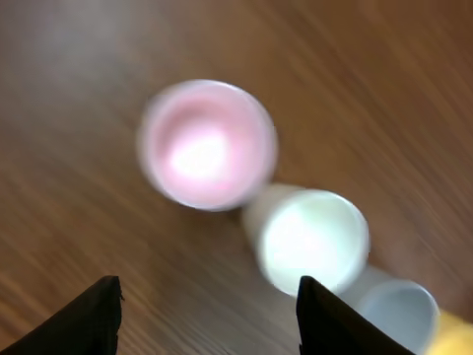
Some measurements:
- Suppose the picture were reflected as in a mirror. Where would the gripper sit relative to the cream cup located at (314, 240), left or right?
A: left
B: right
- B: right
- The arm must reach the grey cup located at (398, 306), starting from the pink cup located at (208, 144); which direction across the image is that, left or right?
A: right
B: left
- A: right
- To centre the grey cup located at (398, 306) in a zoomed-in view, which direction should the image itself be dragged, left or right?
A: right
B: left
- B: left
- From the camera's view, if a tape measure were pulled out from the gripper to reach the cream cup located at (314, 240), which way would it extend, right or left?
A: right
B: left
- A: right
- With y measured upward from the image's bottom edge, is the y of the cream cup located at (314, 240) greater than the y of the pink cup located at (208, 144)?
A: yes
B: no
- B: no
